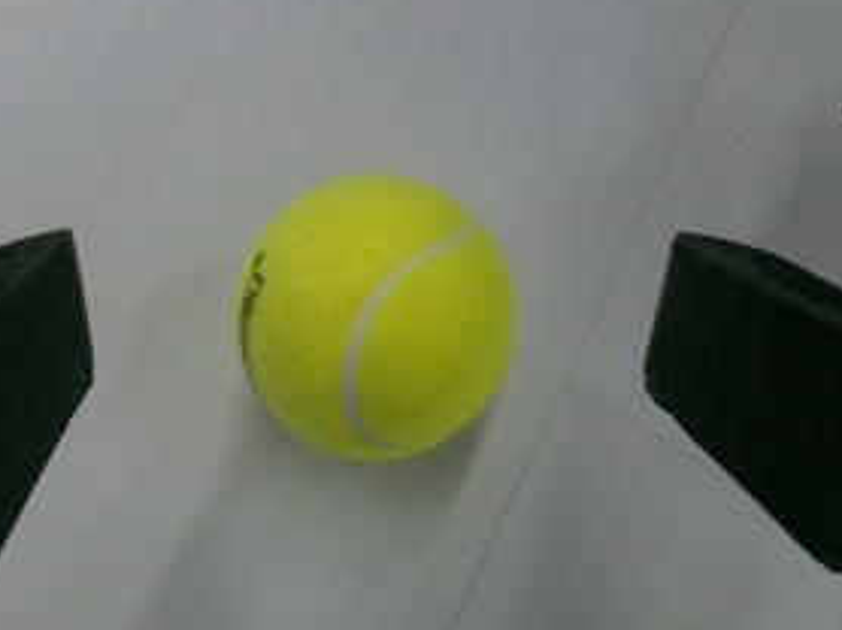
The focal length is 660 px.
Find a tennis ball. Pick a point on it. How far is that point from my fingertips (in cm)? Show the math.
Where the fingertips would meet: at (356, 293), depth ≈ 10.8 cm
Tennis ball: at (374, 304), depth ≈ 12.8 cm
Forward = object depth − fingertip depth = 12.8 − 10.8 = 2.0 cm
Right of the fingertips ≈ 0.4 cm
Down from the fingertips ≈ 0.1 cm
Straight-line distance = √(forward² + right² + down²) = √(2.0² + 0.4² + 0.1²) = 2.0 cm
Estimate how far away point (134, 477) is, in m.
0.172
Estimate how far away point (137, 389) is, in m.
0.181
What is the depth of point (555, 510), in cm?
17.9
